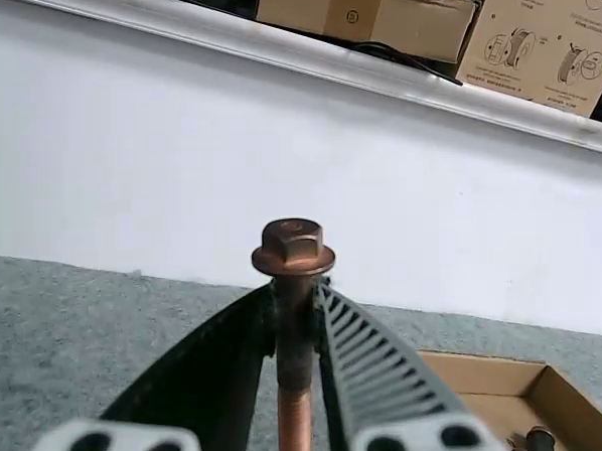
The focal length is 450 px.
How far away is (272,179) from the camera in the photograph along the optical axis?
470 millimetres

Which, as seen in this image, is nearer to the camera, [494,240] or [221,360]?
[221,360]

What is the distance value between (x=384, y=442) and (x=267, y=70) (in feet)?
1.31

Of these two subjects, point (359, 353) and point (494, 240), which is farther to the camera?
point (494, 240)

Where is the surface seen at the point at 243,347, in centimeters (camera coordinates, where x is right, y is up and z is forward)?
(-1.4, -3.0, 10.9)

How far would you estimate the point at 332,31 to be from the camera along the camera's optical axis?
393 mm

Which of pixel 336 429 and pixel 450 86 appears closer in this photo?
pixel 336 429

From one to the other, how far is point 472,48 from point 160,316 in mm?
409

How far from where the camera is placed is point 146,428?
78mm

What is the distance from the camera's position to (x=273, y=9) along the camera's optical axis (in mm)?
384

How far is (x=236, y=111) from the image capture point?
438 millimetres

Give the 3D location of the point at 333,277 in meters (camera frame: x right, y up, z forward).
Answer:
(0.038, -0.060, 0.525)

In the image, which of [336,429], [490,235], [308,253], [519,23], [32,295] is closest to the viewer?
[336,429]

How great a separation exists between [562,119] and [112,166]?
449mm

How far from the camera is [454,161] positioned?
50.3 cm

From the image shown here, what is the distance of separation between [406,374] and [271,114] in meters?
0.38

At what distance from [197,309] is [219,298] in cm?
3.5

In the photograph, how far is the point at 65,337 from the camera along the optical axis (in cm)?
35.7

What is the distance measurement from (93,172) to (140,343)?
174mm

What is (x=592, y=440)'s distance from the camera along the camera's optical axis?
373 millimetres

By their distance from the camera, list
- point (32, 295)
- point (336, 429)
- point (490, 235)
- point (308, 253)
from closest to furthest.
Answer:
point (336, 429)
point (308, 253)
point (32, 295)
point (490, 235)

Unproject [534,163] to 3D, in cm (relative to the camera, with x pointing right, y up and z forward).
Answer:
(26.4, 7.0, 52.2)

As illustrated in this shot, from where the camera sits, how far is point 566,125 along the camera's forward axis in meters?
0.47
